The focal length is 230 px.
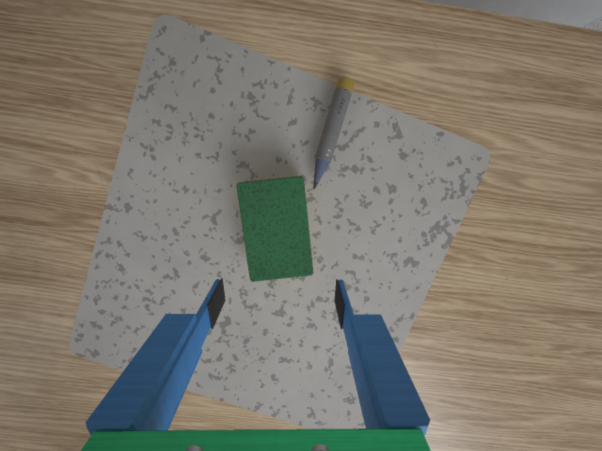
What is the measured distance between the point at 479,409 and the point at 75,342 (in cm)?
47.9

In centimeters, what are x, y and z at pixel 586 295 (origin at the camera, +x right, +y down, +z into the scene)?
(32.3, 7.9, 26.0)

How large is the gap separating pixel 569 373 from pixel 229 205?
17.44 inches

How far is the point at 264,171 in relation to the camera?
0.235 m

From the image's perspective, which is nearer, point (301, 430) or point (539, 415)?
point (301, 430)

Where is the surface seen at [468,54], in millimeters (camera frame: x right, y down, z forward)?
(163, -165, 223)

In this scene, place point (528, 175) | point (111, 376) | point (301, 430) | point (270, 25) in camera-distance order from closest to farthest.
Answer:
1. point (301, 430)
2. point (270, 25)
3. point (528, 175)
4. point (111, 376)

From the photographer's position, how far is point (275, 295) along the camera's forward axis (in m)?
0.254

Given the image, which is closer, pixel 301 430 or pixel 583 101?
pixel 301 430

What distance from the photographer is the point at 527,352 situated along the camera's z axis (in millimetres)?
269

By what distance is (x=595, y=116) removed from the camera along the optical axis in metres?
0.232

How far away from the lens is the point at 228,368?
26.6 cm

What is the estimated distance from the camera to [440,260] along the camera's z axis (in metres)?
0.251

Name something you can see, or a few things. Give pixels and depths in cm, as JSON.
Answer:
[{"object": "marker", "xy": [332, 126], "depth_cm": 21.4}, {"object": "sponge", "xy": [276, 228], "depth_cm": 21.3}]

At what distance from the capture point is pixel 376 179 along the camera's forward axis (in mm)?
238

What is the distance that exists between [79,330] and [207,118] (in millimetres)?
273

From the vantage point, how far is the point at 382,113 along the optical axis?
0.228 m

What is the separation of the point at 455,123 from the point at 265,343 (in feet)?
1.015
